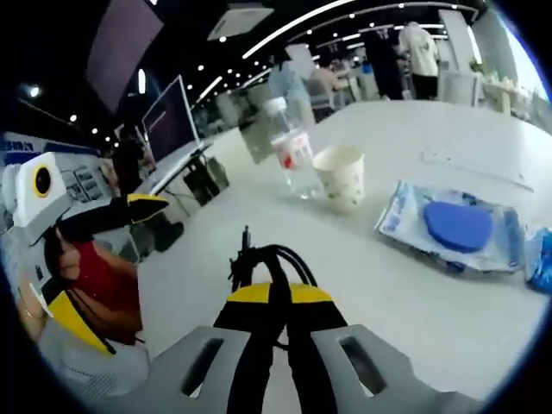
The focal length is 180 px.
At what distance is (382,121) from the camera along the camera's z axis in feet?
1.620

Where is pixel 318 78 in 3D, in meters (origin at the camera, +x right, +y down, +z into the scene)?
(0.558, -1.794, 2.128)

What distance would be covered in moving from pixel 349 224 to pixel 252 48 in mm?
5555

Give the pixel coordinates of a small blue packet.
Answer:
(540, 259)

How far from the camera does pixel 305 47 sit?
3.009m

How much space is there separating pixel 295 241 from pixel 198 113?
4.990 m

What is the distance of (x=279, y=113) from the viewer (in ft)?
0.816

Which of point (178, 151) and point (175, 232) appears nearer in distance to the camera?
point (175, 232)

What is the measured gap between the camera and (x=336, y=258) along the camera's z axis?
7.94 inches

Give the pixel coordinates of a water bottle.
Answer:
(289, 147)

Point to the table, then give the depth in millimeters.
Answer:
[414, 302], 118 millimeters

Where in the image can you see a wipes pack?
(453, 228)

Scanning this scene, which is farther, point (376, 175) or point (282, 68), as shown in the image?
point (282, 68)

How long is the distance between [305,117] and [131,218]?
2652mm

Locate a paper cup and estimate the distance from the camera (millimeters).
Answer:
(343, 177), 211 millimeters

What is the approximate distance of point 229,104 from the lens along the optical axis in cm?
444.5

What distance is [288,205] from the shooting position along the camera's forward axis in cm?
32.6

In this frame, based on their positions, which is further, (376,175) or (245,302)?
(376,175)

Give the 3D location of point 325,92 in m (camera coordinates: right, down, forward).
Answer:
(0.664, -1.601, 2.238)

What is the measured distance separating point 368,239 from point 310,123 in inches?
102.30

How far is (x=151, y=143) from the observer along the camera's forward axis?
58.2 cm

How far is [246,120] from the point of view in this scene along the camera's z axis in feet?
15.826

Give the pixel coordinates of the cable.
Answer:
(259, 259)
